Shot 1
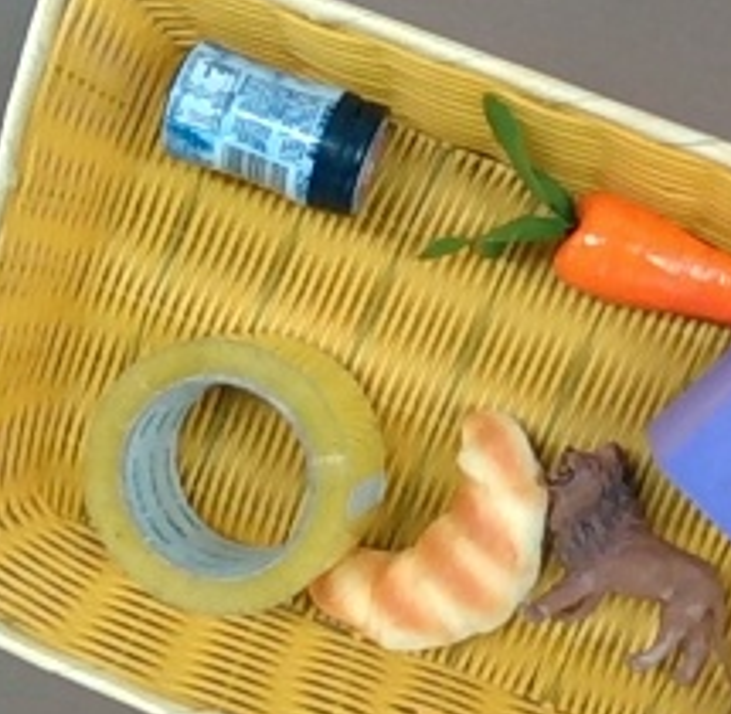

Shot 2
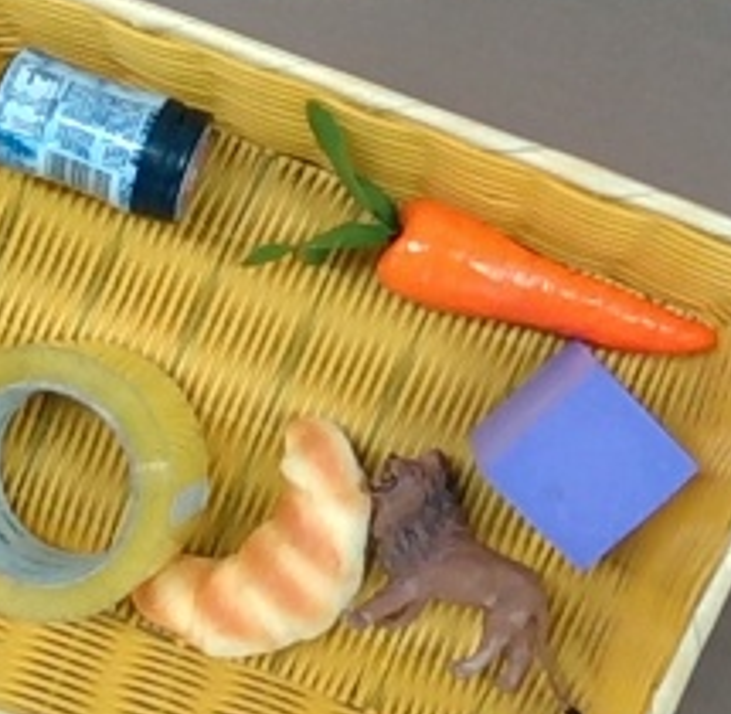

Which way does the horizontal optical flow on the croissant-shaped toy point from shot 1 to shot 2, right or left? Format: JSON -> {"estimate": "left"}
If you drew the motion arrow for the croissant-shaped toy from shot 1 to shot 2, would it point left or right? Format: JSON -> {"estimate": "left"}
